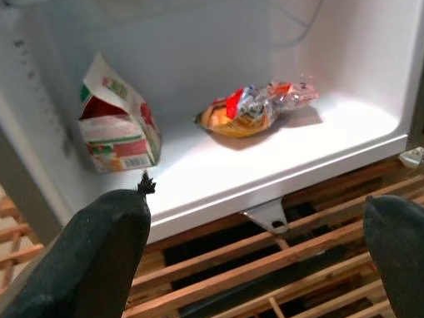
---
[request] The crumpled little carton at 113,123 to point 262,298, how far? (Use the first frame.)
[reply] approx 31.0cm
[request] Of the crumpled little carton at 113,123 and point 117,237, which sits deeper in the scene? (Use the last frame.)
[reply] That's the crumpled little carton at 113,123.
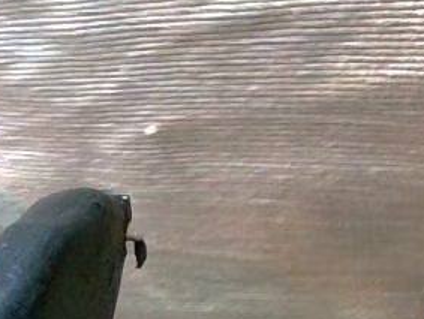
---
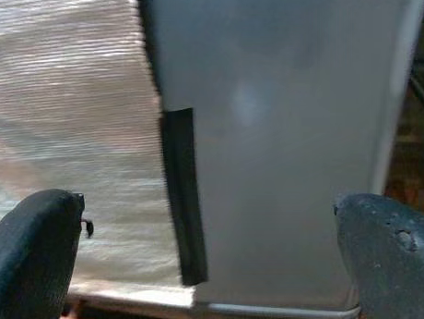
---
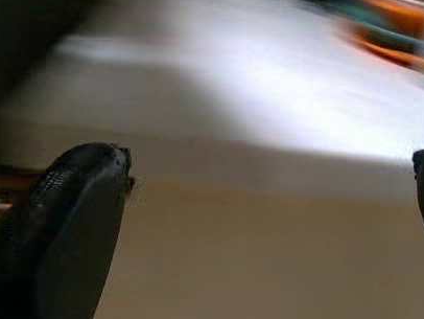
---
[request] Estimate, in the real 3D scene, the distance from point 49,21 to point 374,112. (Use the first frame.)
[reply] The distance is about 38.8cm.
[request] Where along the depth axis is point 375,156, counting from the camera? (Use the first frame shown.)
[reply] It's roughly 37.9cm from the lens.
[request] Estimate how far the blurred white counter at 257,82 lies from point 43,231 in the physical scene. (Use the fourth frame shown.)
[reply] That's roughly 31.3cm.
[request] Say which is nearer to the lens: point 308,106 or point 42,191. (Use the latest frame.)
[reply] Closer: point 42,191
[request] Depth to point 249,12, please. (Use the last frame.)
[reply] Close to 68.3cm.
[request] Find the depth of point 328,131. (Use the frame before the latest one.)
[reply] It's about 19.1cm away.
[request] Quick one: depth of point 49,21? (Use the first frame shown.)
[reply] I'd estimate 38.6cm.
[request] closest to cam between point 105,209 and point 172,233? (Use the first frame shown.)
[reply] Point 105,209 is closer.
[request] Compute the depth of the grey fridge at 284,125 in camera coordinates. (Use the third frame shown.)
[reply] I'd say 19.1cm.
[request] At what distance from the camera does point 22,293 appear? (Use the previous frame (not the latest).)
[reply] I'd estimate 6.2cm.
